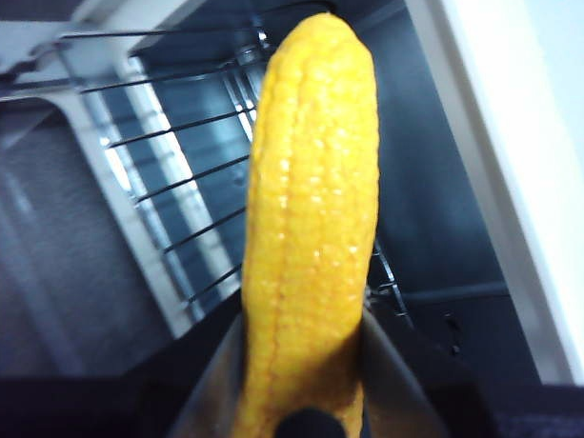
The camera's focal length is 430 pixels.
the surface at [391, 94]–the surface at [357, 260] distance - 270mm
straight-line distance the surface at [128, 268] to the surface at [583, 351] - 225mm
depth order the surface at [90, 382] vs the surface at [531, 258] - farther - the surface at [531, 258]
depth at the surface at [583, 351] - 161mm
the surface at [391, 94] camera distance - 342mm
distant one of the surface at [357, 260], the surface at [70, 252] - the surface at [70, 252]
